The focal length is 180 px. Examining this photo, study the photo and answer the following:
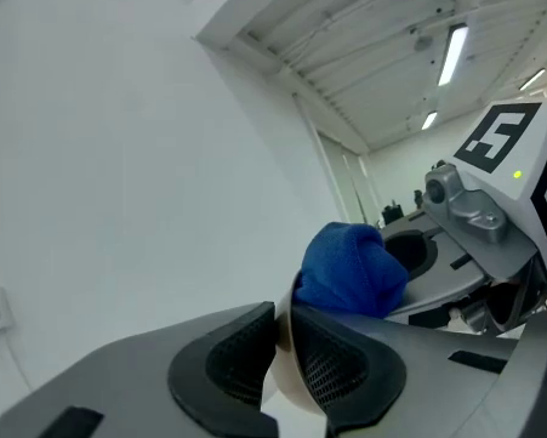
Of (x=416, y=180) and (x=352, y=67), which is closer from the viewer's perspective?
(x=352, y=67)

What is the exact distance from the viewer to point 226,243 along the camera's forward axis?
62.1 cm

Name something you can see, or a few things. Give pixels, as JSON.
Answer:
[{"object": "cloth", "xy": [352, 267]}]

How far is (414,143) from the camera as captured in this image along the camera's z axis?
3.86 meters

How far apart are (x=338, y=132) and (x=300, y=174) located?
2231 millimetres

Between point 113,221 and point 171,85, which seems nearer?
point 113,221

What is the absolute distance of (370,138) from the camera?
422.9cm

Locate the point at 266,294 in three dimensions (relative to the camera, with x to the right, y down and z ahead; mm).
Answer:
(-29, 297, 694)

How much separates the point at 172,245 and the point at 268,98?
120.0cm

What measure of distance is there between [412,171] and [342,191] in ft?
9.95

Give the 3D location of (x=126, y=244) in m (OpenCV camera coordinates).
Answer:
(-0.364, 0.066, 0.385)

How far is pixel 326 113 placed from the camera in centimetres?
218.0

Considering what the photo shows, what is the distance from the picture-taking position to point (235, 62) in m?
0.97

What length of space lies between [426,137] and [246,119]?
17.084ft

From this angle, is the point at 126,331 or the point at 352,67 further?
the point at 352,67

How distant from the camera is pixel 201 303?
1.619 ft

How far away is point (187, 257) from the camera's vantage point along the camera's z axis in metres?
0.50

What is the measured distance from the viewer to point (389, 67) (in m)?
1.60
